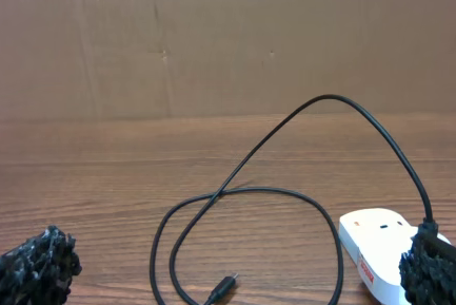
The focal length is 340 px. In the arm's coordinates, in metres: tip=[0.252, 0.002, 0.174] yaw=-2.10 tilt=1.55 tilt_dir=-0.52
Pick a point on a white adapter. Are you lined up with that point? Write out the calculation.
White adapter: at (377, 231)
Spot straight below the gripper: below the image
Error right in the image: about 0.115 m
Error up in the image: about 0.174 m
Image right, in the arm's axes = (cos(yaw), sin(yaw)) = (cos(-2.10), sin(-2.10)) = (-0.505, -0.863)
Image up, in the arm's axes = (-sin(yaw), cos(yaw)) = (0.863, -0.505)
Move = error right * image right + error up * image up = 0.115 * (-0.505, -0.863) + 0.174 * (0.863, -0.505) = (0.092, -0.187) m
New position = tip + move = (0.252, 0.002) + (0.092, -0.187) = (0.344, -0.185) m
Length of the move = sqrt(0.092^2 + (-0.187)^2) = 0.208 m
Lined up (within 0.02 m)? 0.208 >= 0.02, so no
